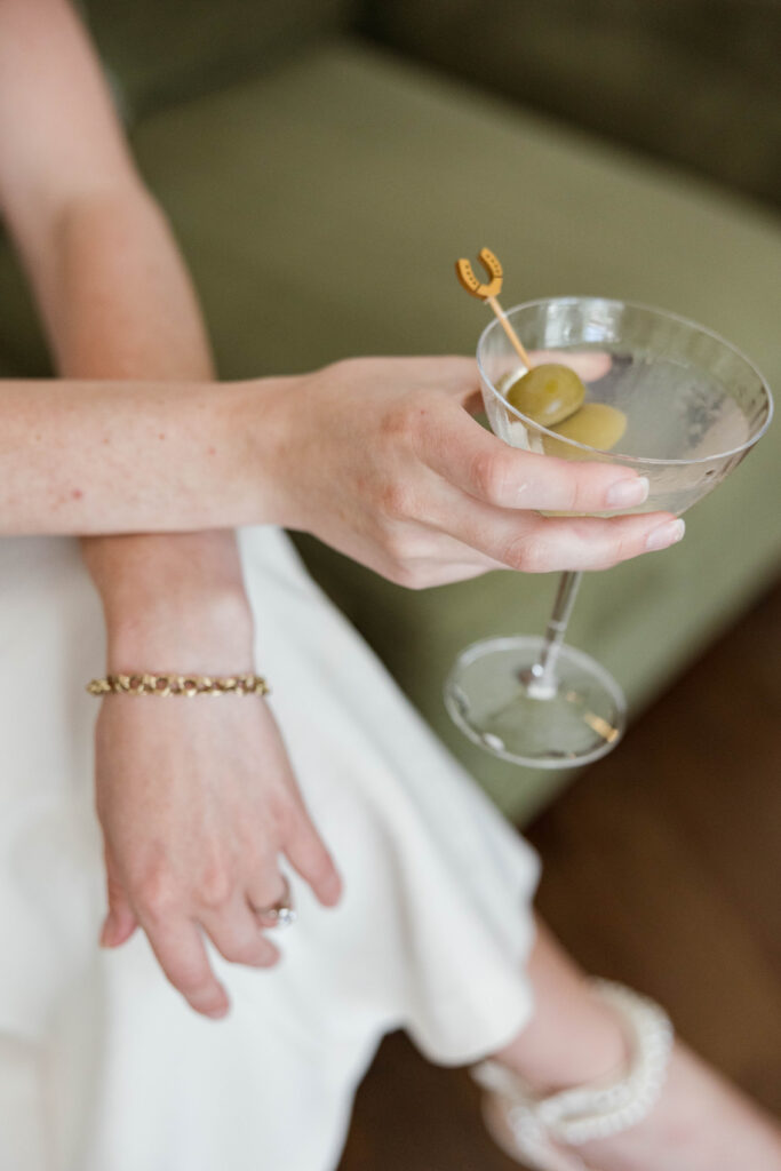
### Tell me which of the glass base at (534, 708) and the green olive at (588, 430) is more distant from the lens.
Given the glass base at (534, 708) and the green olive at (588, 430), the farther one from the lens is the glass base.

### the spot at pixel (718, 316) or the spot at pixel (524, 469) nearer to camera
Checking the spot at pixel (718, 316) against the spot at pixel (524, 469), the one with less depth is the spot at pixel (524, 469).

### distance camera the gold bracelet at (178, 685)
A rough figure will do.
The gold bracelet at (178, 685) appears at a camera distance of 47 cm.

